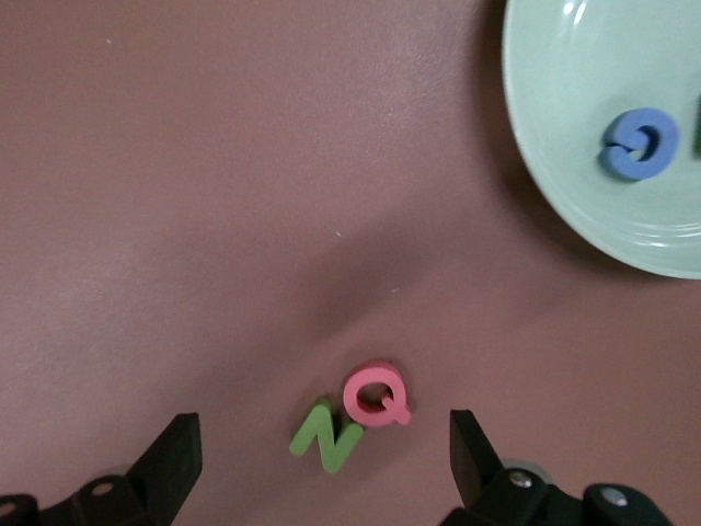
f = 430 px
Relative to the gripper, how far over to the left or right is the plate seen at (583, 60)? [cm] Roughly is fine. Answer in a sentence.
To line the gripper up with the plate seen at (583, 60), it needs to move 12 centimetres right.
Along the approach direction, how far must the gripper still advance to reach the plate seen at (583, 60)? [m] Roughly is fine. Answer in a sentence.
Only counting the approach direction, the plate seen at (583, 60) is forward of the fingertip plane by 0.04 metres.
